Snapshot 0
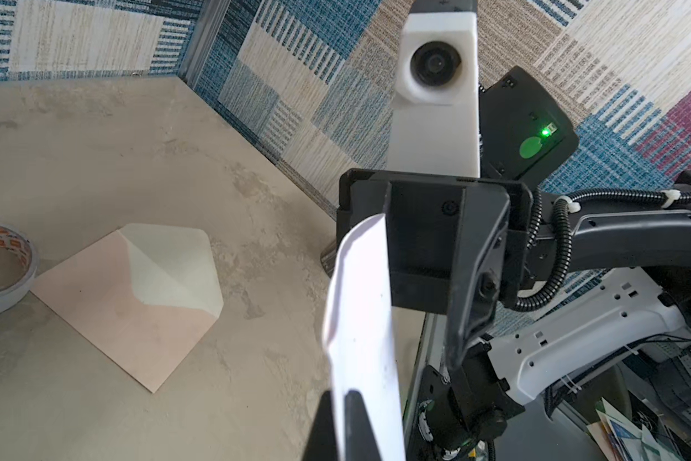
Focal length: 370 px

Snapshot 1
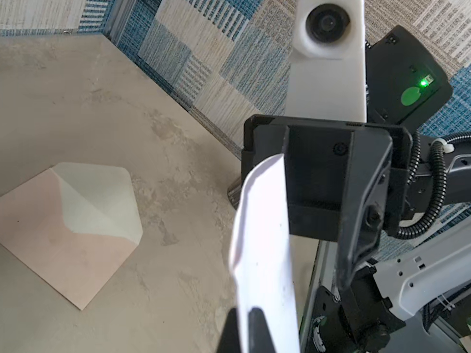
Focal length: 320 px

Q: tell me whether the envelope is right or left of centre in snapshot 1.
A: left
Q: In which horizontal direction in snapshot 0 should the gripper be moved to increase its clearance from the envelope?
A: right
